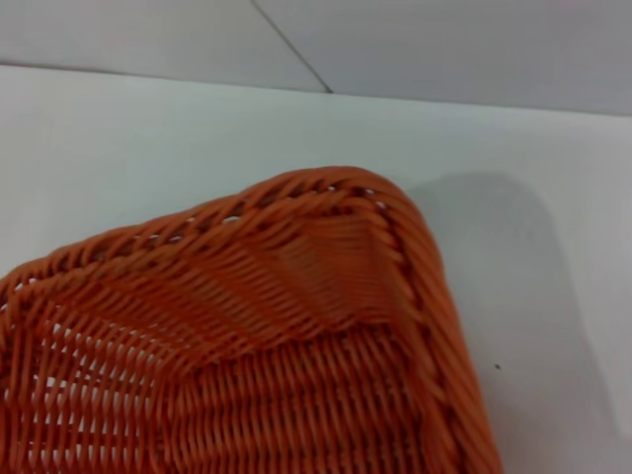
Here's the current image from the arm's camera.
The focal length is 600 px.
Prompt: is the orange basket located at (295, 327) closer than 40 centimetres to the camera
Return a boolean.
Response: True

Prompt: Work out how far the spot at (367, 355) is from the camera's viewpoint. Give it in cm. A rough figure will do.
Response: About 26 centimetres

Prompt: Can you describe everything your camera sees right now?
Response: I see part of an empty orange-red woven basket with a braided rim, resting on a plain white surface. The basket casts a soft shadow to its right, and there is a small dark speck on the surface nearby. Pale panels with a thin seam between them run along the top of the view.

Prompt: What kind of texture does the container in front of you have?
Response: A woven, wicker-like texture

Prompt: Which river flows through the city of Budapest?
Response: The Danube

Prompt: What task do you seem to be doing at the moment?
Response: I seem to be positioned over an empty basket, perhaps to put something in it or to move it, but the exact task isn't clear.

